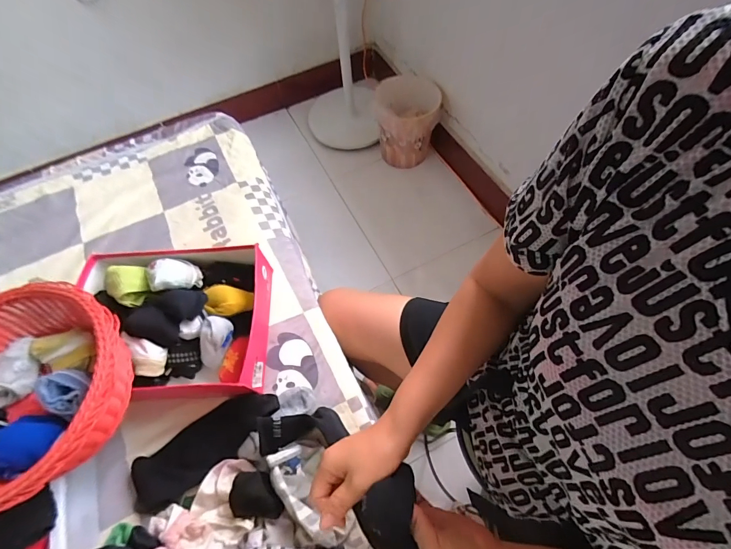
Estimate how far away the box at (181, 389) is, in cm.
63.4
